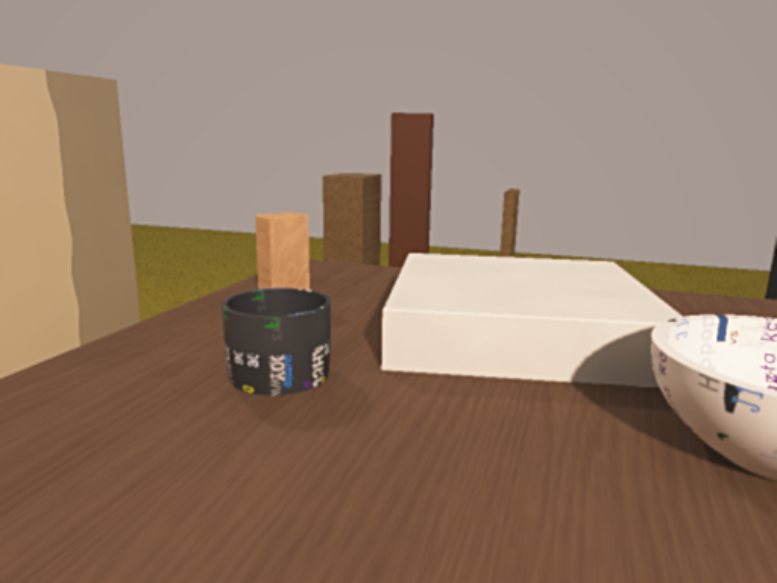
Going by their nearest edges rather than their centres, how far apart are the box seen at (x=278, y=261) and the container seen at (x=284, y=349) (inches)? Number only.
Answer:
3.2
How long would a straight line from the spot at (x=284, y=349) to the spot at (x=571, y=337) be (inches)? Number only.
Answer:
4.9
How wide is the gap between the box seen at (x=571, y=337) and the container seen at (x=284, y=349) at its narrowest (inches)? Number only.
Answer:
0.9
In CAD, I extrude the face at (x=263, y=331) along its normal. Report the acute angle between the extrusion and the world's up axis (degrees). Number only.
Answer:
90
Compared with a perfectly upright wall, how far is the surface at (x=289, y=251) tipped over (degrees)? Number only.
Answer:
0
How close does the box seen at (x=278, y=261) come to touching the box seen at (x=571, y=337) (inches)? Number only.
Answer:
2.5
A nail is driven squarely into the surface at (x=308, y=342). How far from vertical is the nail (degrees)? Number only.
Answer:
89
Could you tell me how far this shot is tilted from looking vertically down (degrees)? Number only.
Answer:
75
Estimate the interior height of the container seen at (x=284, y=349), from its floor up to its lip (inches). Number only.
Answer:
1.3
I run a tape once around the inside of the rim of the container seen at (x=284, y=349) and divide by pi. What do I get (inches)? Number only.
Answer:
1.7
